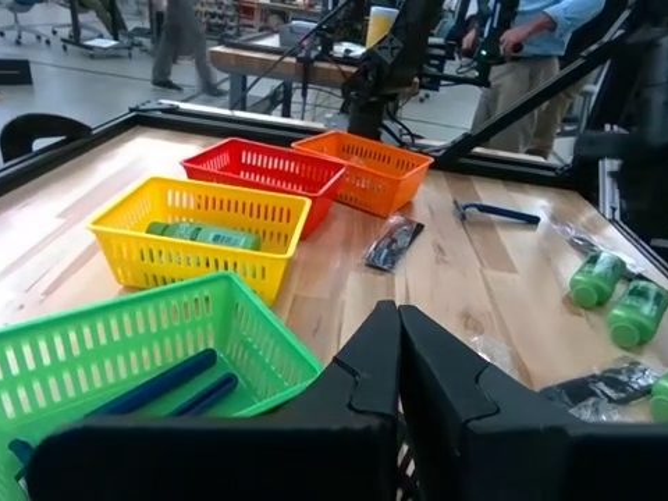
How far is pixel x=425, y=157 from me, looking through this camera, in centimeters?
around 65.1 centimeters
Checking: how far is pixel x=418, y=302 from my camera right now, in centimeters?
around 43.2 centimeters
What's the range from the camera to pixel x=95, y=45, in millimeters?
around 4099 millimeters
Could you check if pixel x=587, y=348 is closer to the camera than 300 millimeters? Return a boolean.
false
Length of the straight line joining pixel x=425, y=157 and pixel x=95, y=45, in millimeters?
around 4460 millimeters
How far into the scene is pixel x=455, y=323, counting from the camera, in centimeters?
around 40.4 centimeters
